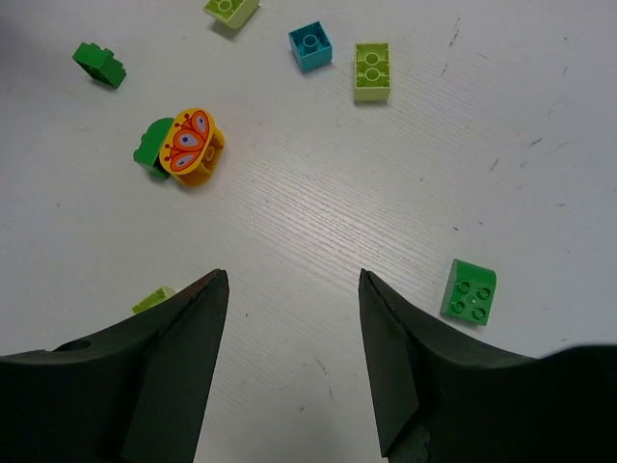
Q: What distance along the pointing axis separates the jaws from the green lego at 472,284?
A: 3.0 inches.
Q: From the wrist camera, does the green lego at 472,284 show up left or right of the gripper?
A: Right.
